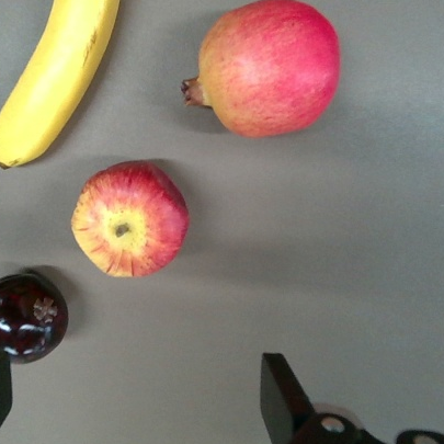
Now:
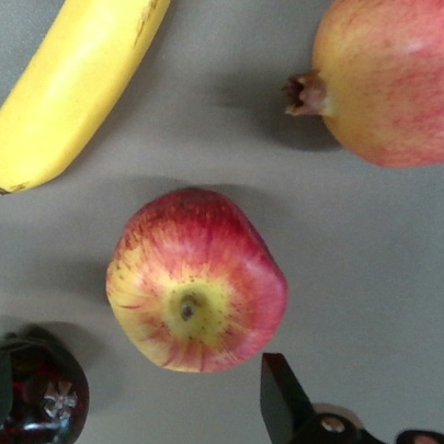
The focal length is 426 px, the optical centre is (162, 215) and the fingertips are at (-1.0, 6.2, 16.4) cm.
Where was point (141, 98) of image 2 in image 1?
[97, 101]
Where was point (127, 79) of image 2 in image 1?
[84, 88]
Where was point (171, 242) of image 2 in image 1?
[107, 187]
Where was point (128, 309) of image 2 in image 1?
[82, 231]
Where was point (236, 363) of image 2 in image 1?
[155, 268]
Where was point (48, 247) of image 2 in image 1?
[37, 208]
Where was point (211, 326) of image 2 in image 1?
[136, 242]
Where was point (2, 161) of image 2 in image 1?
[3, 144]
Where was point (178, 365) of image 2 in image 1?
[116, 270]
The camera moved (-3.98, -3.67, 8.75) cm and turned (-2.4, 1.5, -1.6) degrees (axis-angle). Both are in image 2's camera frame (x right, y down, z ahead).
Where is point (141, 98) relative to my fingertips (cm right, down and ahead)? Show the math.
Same point in image 1: (97, 101)
Lens distortion: small
Corrected for the turn = (97, 101) rotated by (2.4, -1.5, 1.6) degrees = (88, 79)
Disparity in x = 88 - 141 = -53 px
Pixels from centre = 88 - 162 = -74 px
Depth = (focal length * move right - pixels from centre * move ahead) / disparity = (426 * (-3.98) - (-74) * 8.75) / (-53) = (-1695.48 - (-647.5)) / (-53) = -1047.98 / (-53) = 19.8 cm
Right of the camera = (x - centre x) * depth / focal length = (141 - 162) * 19.8 / 426 = -1.0 cm
Down from the camera = (y - centre y) * depth / focal length = (98 - 215) * 19.8 / 426 = -5.4 cm
Offset = (right, down, depth) - fingertips = (-1.0, -5.4, 19.8) - (-1.0, 6.2, 16.4) = (0.0, -11.6, 3.4) cm
Would closing now pinch that exact spot? no
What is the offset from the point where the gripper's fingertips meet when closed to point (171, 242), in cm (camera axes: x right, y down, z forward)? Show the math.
Same point in image 1: (107, 187)
Lens distortion: small
Corrected for the turn = (107, 187) rotated by (2.4, -1.5, 1.6) degrees = (96, 167)
Disparity in x = 96 - 171 = -75 px
Pixels from centre = 96 - 162 = -66 px
Depth = (focal length * move right - pixels from centre * move ahead) / disparity = (426 * (-3.98) - (-66) * 8.75) / (-75) = (-1695.48 - (-577.5)) / (-75) = -1117.98 / (-75) = 14.9 cm
Right of the camera = (x - centre x) * depth / focal length = (171 - 162) * 14.9 / 426 = 0.3 cm
Down from the camera = (y - centre y) * depth / focal length = (242 - 215) * 14.9 / 426 = 0.9 cm
Offset = (right, down, depth) - fingertips = (0.3, 0.9, 14.9) - (-1.0, 6.2, 16.4) = (1.3, -5.3, -1.5) cm
Would closing now pinch that exact spot? no
